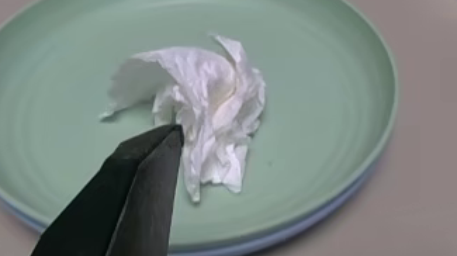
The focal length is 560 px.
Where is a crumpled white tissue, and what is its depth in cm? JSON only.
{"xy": [197, 103], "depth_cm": 20.2}
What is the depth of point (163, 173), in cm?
10.6
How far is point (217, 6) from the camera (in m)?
0.305
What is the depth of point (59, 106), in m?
0.242
